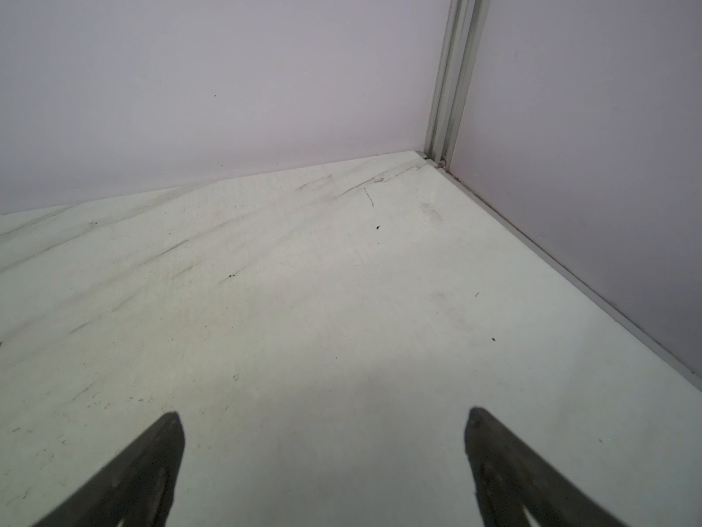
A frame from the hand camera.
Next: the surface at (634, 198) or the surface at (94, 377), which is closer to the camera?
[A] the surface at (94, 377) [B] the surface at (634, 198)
A
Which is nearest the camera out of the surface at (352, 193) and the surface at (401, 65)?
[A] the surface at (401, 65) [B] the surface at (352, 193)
B
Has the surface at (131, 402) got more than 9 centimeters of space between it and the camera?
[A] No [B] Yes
B
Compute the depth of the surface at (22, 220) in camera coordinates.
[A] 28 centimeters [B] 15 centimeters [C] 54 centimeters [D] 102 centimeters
A
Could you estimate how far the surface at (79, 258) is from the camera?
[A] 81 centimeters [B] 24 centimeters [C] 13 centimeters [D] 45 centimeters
B
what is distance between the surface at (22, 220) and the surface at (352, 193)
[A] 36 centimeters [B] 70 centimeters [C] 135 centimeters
A
